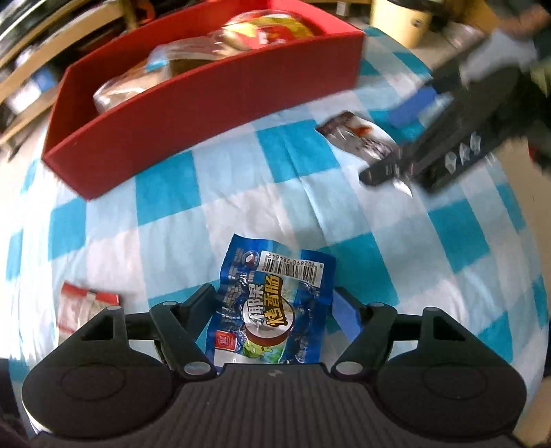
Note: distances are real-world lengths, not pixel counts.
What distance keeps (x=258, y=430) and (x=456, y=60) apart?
0.23 metres

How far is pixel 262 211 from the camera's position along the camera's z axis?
0.586 feet

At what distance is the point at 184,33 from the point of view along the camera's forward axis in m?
0.23

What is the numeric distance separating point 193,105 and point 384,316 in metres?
0.18

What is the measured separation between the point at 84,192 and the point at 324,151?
20.3cm

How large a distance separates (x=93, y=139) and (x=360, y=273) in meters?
0.21

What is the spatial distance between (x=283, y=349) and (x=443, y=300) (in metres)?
0.12

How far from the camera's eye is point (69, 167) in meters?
0.14

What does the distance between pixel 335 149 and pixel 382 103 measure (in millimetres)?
89

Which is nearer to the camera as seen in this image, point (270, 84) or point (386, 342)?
point (386, 342)

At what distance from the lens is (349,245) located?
0.559 ft

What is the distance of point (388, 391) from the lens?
0.05 m

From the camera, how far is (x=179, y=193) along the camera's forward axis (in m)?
0.18

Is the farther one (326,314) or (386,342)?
(326,314)

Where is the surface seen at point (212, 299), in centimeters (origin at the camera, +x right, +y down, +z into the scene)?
(-3.5, 3.7, 13.6)

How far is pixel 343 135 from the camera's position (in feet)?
0.64

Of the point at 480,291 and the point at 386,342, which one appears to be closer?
the point at 386,342

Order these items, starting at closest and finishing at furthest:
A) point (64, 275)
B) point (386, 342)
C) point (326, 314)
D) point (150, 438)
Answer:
point (150, 438), point (386, 342), point (326, 314), point (64, 275)

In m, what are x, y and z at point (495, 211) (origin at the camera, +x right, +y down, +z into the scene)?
(0.212, -0.021, 0.181)

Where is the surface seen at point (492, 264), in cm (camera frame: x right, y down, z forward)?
(18.9, 2.7, 16.4)

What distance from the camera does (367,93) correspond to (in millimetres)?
225

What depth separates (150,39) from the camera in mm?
218

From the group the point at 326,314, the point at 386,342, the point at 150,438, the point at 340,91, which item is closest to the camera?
the point at 150,438
